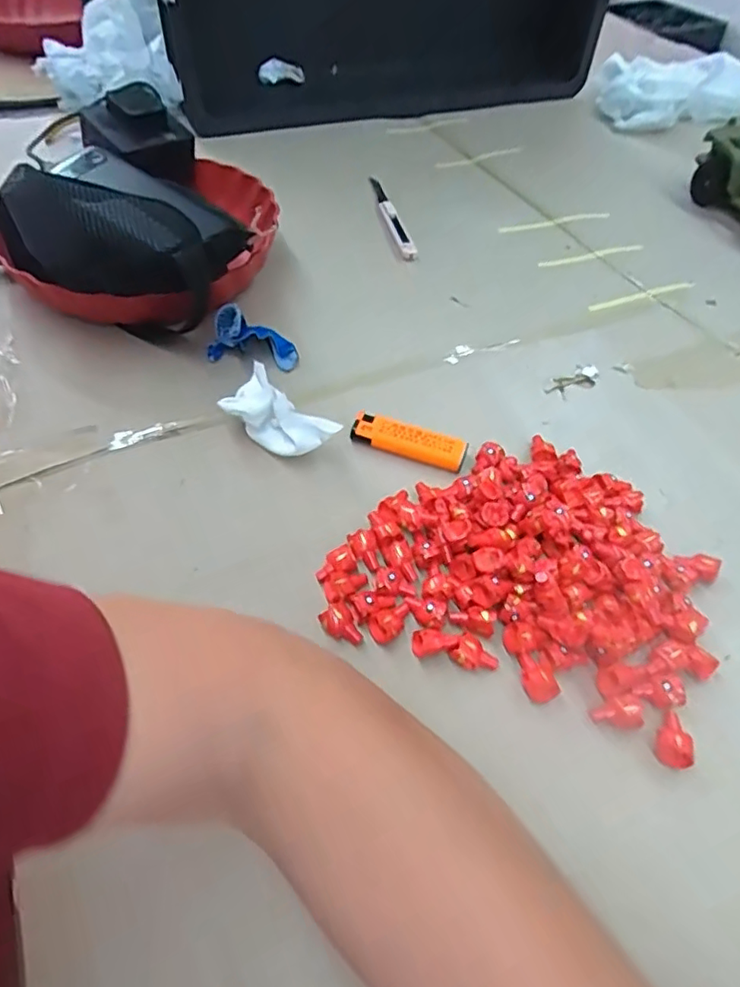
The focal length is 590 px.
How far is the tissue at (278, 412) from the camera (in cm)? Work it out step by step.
Edges: (253, 362), (341, 430)
Actual size across the line of sight: about 7.5 cm
Size in pixels = sqrt((341 - 253)^2 + (430 - 362)^2) = 111 px
Distance = focal length * actual size / size in pixels = 590 * 7.5 / 111 = 39.9 cm
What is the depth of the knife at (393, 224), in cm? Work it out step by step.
Edges: (369, 178), (413, 261)
Actual size across the line of sight: about 10.0 cm
Size in pixels = sqrt((413 - 369)^2 + (261 - 178)^2) = 94 px
Distance = focal length * actual size / size in pixels = 590 * 10.0 / 94 = 62.8 cm
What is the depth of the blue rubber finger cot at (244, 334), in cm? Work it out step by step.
Edges: (207, 348), (299, 361)
Actual size across the line of sight: about 7.3 cm
Size in pixels = sqrt((299 - 207)^2 + (361 - 348)^2) = 93 px
Distance = focal length * actual size / size in pixels = 590 * 7.3 / 93 = 46.3 cm
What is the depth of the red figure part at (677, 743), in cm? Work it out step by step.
Edges: (673, 710), (673, 769)
Actual size across the line of sight: about 3.0 cm
Size in pixels = 769 - 710 = 59 px
Distance = focal length * actual size / size in pixels = 590 * 3.0 / 59 = 30.0 cm
